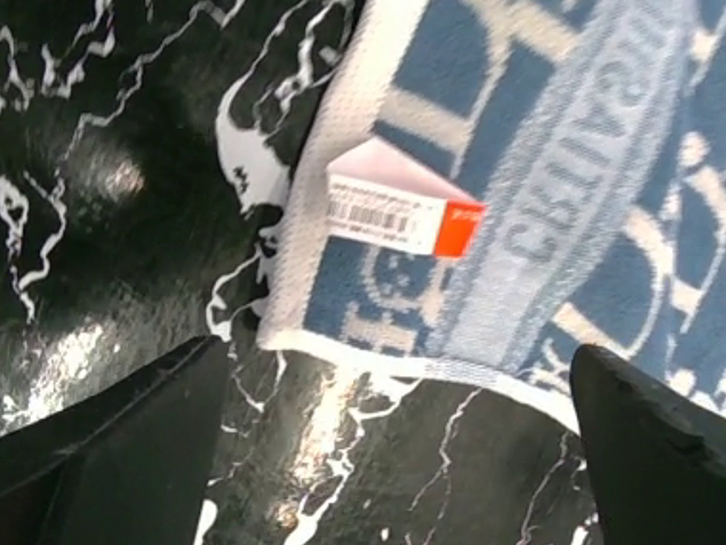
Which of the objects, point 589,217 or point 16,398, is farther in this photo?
point 589,217

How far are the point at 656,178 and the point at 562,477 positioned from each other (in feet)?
0.379

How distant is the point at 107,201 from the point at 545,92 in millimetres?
126

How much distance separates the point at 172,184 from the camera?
7.17 inches

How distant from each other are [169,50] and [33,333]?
0.239 ft

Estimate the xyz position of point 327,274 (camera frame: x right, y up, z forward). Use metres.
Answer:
(-0.009, 0.000, 0.201)

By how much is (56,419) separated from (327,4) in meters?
0.126

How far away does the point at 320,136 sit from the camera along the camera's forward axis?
0.192 meters

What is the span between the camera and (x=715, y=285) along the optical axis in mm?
283

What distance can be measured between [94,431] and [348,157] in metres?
0.112

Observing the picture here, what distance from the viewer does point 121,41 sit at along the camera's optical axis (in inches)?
6.63

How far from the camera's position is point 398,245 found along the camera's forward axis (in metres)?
0.199

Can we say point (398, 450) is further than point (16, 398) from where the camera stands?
Yes

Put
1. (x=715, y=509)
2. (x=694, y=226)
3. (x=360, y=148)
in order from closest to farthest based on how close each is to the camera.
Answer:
(x=715, y=509) < (x=360, y=148) < (x=694, y=226)

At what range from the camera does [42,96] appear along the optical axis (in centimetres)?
16.5

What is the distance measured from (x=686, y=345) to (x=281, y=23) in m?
0.200

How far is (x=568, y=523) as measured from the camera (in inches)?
11.26

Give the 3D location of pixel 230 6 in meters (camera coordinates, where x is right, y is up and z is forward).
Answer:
(-0.031, 0.063, 0.176)

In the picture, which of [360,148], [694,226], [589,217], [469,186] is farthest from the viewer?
[694,226]

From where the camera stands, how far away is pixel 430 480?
0.247m

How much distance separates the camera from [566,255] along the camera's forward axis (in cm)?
24.2

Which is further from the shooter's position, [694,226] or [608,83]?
[694,226]

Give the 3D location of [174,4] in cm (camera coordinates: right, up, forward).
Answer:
(-4.3, 6.1, 17.1)
